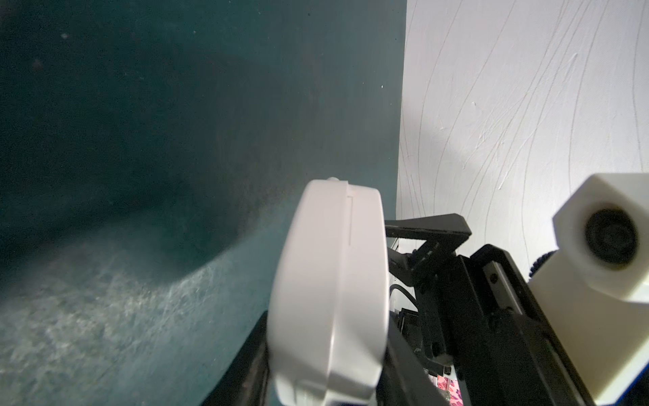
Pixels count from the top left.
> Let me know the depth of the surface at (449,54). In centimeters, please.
51.8 centimeters
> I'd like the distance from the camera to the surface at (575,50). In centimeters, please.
43.1 centimeters
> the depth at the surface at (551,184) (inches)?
19.6 inches
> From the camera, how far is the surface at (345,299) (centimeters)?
7.2 centimeters
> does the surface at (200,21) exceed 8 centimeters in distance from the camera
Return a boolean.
true
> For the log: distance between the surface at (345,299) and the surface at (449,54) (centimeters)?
62.7 centimeters
